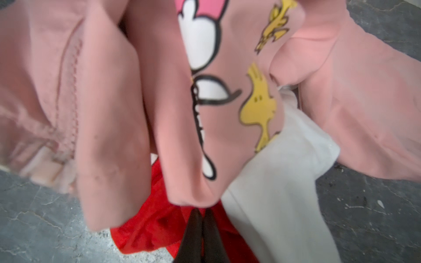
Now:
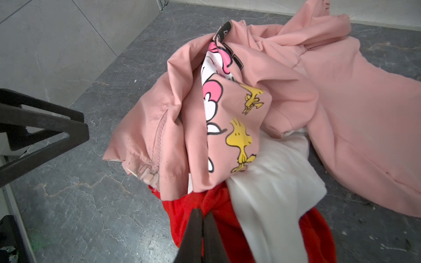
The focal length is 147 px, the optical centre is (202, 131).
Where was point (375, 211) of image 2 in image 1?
[343, 173]
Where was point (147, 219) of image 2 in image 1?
[71, 215]
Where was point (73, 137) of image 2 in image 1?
out of view
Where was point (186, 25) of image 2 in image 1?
out of view
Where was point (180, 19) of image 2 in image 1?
out of view
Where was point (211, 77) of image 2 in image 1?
out of view
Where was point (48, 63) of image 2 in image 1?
out of view
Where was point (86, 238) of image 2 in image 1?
out of view
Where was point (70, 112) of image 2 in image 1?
out of view
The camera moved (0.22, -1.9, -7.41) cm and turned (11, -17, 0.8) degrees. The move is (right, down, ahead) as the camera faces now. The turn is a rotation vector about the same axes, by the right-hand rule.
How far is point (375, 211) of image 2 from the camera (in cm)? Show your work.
Match in image 1: (343, 173)
Lens distortion: small, but non-square pixels can throw off triangulation
Depth by eye: about 18.6 cm
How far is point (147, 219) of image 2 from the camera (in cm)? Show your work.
Match in image 1: (71, 215)
Lens distortion: small, but non-square pixels can throw off triangulation
Depth by eye: about 24.9 cm
